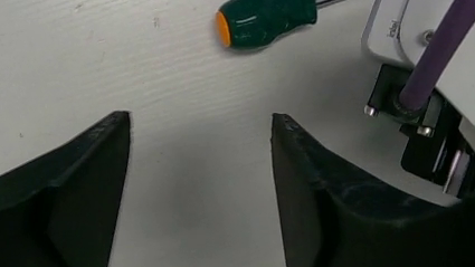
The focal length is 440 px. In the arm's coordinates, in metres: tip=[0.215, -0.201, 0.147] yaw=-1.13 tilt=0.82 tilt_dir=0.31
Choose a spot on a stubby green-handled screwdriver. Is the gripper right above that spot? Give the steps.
Stubby green-handled screwdriver: pixel (254, 18)
Where the gripper would land: (179, 84)
Offset right in the image ≈ 0.043 m
Offset up in the image ≈ 0.042 m
Image right, in the arm's axes = (cos(yaw), sin(yaw)) = (cos(-1.13), sin(-1.13)) = (0.427, -0.904)
Image up, in the arm's axes = (-sin(yaw), cos(yaw)) = (0.904, 0.427)
Move = offset right × image right + offset up × image up = 0.043 × (0.427, -0.904) + 0.042 × (0.904, 0.427) = (0.056, -0.021) m
New position = tip + move = (0.215, -0.201) + (0.056, -0.021) = (0.271, -0.222) m
Distance to move = √(0.056² + (-0.021)²) = 0.060 m
Lined up (within 0.02 m)? 0.060 ≥ 0.02, so no
